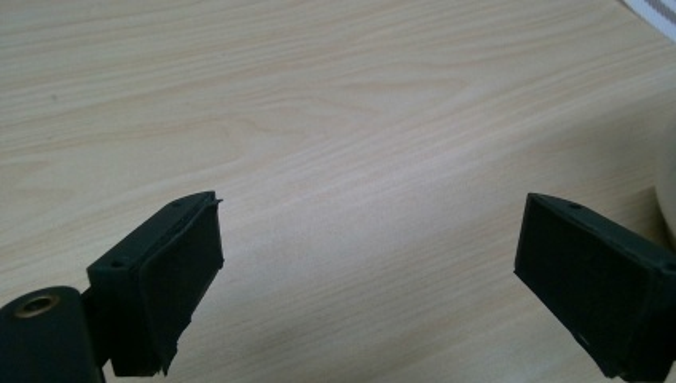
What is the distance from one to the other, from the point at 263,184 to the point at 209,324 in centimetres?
6.1

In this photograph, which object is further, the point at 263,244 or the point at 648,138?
the point at 648,138

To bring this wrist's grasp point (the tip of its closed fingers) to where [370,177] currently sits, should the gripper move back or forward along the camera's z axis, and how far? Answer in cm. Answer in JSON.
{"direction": "forward", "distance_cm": 4.3}

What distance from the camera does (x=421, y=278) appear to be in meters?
0.13

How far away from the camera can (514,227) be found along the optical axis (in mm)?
145

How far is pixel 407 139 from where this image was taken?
0.17 m

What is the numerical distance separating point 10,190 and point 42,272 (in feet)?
0.15

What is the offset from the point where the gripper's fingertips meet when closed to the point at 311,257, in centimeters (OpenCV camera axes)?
(-2.0, 1.9, 2.3)

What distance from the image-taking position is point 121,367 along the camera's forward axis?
0.07m

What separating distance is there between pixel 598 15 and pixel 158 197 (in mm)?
287

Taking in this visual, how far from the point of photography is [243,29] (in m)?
0.21

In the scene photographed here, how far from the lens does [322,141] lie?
16.7cm

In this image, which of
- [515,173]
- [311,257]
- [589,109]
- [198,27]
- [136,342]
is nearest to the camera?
[136,342]

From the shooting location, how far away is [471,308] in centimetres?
12.7

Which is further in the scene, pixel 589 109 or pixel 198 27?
pixel 198 27

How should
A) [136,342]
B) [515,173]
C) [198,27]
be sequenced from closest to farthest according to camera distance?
[136,342], [515,173], [198,27]

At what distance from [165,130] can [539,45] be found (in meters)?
0.22

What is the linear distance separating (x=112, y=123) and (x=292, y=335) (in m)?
0.14

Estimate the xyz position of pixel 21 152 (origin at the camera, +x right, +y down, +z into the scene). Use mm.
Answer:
(-148, -18, 161)

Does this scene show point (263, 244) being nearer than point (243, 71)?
Yes

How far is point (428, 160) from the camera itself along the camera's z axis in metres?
0.16

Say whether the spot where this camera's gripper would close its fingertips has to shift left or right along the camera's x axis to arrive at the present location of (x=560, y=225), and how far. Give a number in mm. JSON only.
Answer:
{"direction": "right", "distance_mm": 40}

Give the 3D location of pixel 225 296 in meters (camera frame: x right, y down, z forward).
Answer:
(-0.042, 0.039, 0.128)

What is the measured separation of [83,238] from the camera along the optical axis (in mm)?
139

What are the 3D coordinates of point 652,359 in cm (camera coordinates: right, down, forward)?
(5.6, 3.0, 6.1)

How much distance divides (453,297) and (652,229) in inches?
3.72

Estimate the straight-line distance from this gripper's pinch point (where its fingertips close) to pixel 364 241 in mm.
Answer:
30
